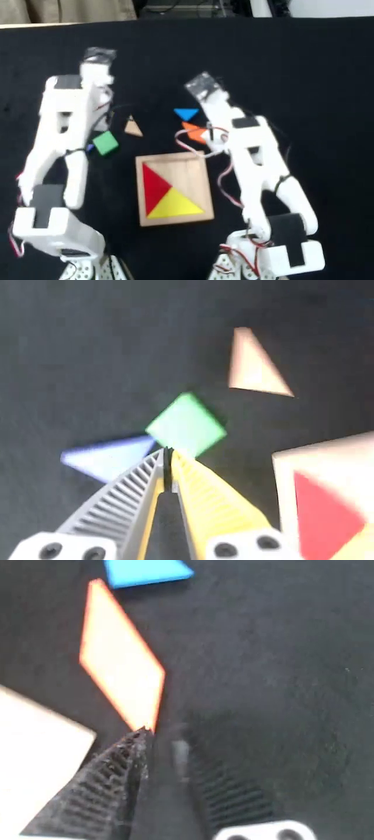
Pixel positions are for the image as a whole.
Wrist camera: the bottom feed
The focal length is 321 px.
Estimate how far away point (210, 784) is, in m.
0.098
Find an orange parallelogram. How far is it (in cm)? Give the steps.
Location: (120, 663)
Opposite edges: (84, 612), (158, 717)
Span in the image = √((158 - 84)² + (717 - 612)²) = 128 px
True span ≈ 6.0 cm
Distance = focal length × true span / span in the image = 321 × 6.0 / 128 = 15.0 cm
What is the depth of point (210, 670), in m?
0.160
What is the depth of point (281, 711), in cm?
16.9
